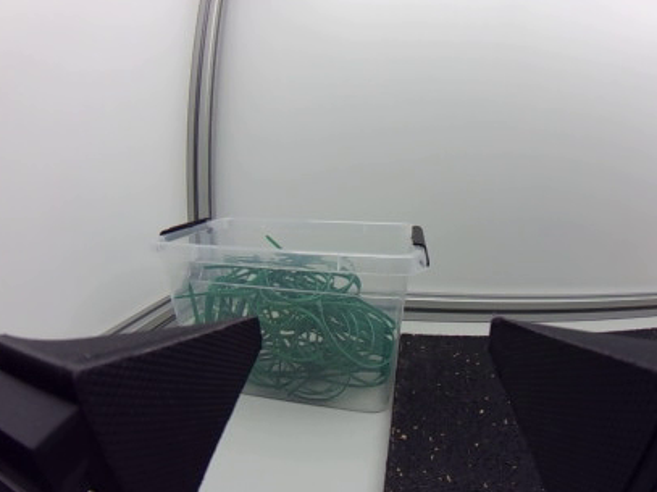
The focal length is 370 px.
proximity winner the point at (625, 191) vs the point at (268, 428) - The point at (268, 428).
the point at (640, 125) z-depth - 18.6 in.
Euclidean distance the point at (546, 320) to the point at (481, 107) - 15.1 in.
lens-to-point at (531, 278) distance - 22.9 in.
